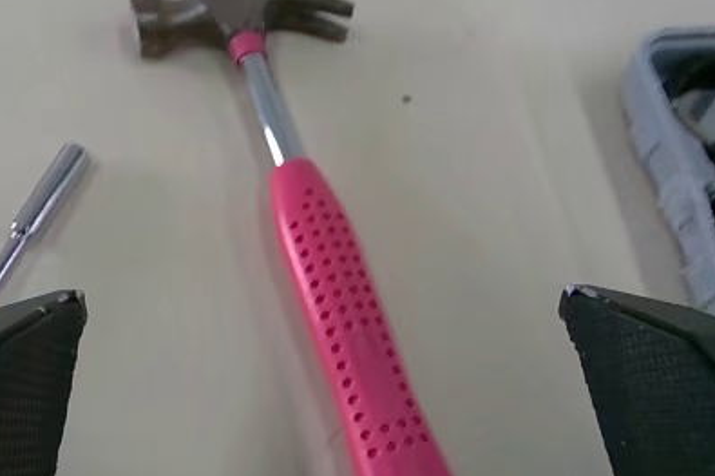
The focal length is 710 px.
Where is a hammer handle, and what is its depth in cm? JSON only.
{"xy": [400, 466], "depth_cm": 17.4}
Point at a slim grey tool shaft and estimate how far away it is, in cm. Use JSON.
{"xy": [75, 161], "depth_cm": 22.5}
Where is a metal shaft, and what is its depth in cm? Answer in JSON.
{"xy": [279, 131], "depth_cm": 23.3}
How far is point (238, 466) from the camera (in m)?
0.185
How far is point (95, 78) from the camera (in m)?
0.245
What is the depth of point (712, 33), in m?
0.236
